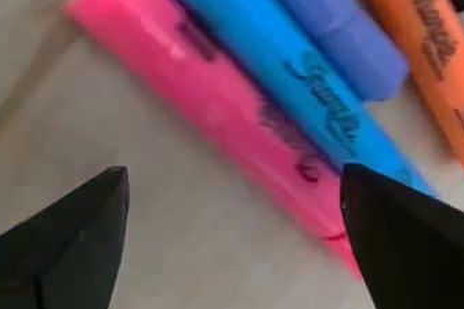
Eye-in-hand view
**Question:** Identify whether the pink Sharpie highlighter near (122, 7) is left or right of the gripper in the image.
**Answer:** left

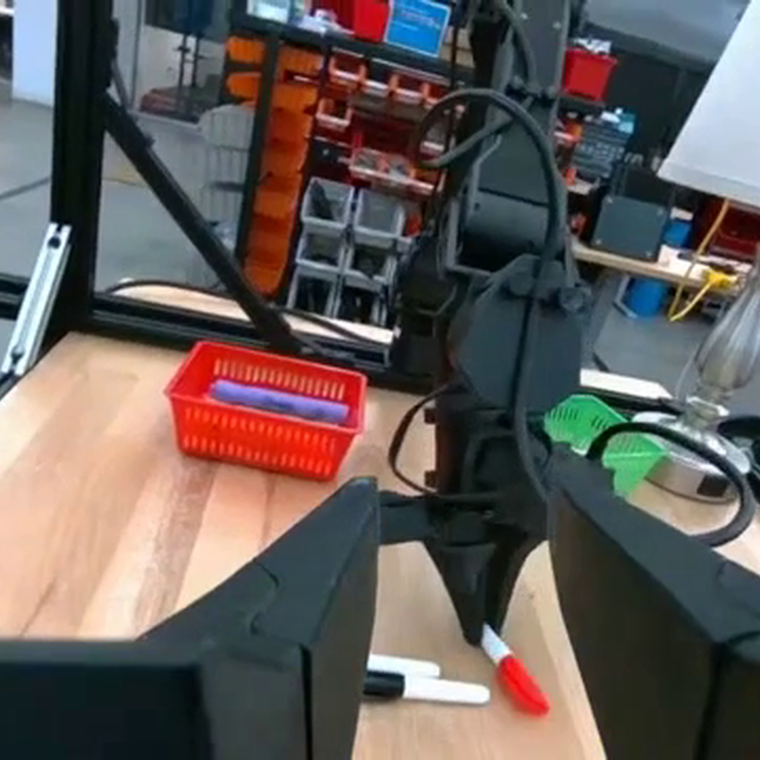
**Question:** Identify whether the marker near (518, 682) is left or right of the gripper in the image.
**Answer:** right

